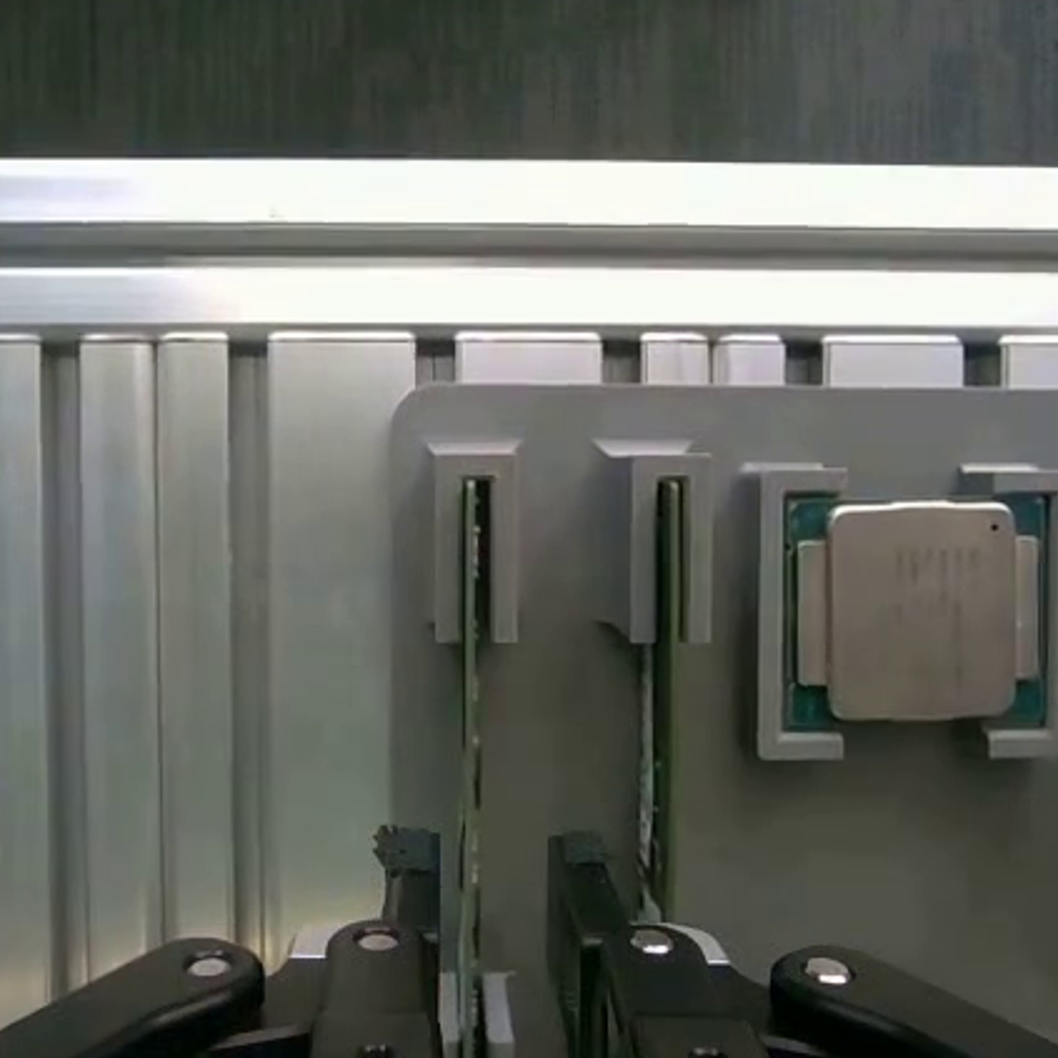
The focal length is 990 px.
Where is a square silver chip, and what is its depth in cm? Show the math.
Location: (924, 569)
Edge pixels: (919, 501), (923, 718)
Size in the image = √((923 − 919)² + (718 − 501)²) = 217 px
True size ≈ 4.3 cm
Depth = focal length × true size ÷ size in the image = 990 × 4.3 ÷ 217 = 19.6 cm
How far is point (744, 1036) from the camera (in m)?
0.087
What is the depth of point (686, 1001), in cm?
9.4
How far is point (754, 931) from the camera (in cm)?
20.7
